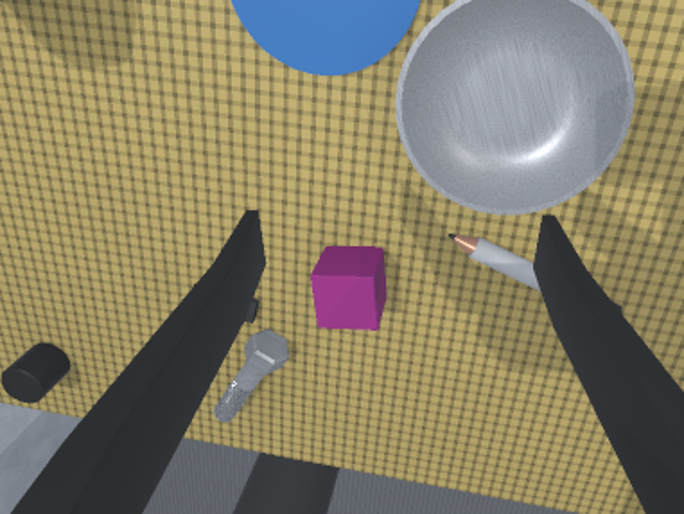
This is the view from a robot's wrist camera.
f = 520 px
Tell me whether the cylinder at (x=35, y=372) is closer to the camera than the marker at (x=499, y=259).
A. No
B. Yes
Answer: A
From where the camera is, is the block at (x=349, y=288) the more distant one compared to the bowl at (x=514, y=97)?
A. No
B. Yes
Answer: B
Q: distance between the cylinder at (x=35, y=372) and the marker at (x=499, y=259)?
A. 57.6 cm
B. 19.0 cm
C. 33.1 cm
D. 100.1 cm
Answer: C
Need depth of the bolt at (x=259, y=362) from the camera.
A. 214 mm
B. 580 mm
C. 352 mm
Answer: C
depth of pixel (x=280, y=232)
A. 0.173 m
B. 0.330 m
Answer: B
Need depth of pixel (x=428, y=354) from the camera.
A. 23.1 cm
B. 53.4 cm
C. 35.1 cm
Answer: C
